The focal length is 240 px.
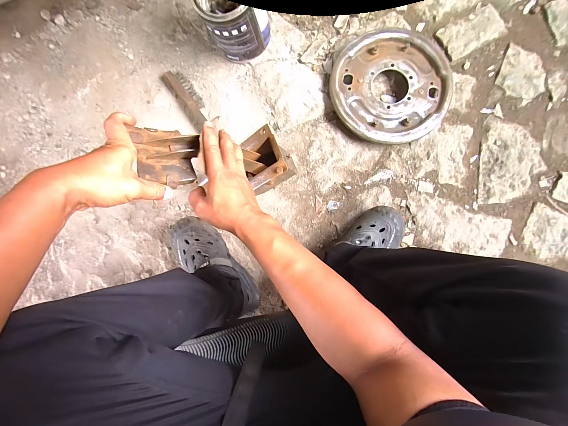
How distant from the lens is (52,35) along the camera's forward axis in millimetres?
661

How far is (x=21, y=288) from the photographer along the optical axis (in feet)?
0.674

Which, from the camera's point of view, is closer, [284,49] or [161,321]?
[161,321]

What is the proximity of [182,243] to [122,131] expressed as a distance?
0.322 m

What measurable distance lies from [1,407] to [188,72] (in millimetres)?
718

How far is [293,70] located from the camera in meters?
0.639

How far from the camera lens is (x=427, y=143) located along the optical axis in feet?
2.053

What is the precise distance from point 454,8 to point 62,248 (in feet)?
4.017

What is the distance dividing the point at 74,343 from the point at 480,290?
1.283 feet

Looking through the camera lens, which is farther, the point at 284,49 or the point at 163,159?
the point at 284,49

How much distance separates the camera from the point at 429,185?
24.75 inches

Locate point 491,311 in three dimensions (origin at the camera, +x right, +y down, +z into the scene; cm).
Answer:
(17.9, 8.4, 20.9)

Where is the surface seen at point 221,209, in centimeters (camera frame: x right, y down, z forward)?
(-8.2, -0.4, 32.1)

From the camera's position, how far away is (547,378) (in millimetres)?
181

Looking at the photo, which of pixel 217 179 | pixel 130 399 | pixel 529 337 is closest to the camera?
pixel 529 337

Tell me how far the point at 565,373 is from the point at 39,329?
16.92 inches

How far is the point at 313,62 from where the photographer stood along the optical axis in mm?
659

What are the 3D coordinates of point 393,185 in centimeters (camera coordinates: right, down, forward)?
(28.6, -7.1, 63.4)

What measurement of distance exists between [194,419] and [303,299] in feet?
0.559

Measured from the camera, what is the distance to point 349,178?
0.644 m

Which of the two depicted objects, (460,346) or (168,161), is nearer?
(460,346)

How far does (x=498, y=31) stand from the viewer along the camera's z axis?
25.14 inches

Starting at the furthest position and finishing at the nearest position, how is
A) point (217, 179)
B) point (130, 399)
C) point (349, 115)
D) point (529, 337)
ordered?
point (349, 115) → point (217, 179) → point (130, 399) → point (529, 337)
